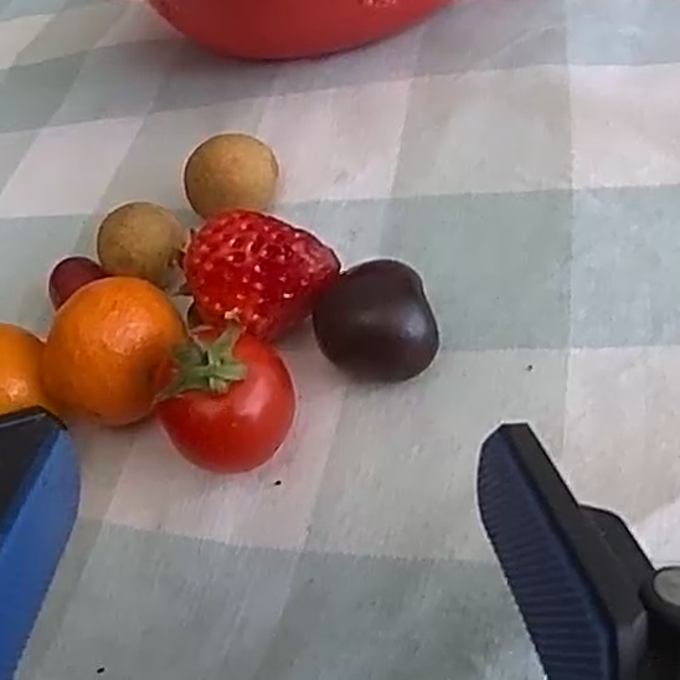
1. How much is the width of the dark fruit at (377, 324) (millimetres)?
Probably around 27 millimetres.
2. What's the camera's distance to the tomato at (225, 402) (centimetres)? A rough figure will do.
16 centimetres.
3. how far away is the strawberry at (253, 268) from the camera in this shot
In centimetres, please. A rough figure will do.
About 18 centimetres from the camera.
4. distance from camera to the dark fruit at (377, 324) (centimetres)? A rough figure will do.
17 centimetres from the camera.
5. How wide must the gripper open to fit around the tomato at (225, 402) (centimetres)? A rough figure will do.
I'd put it at 3 centimetres.
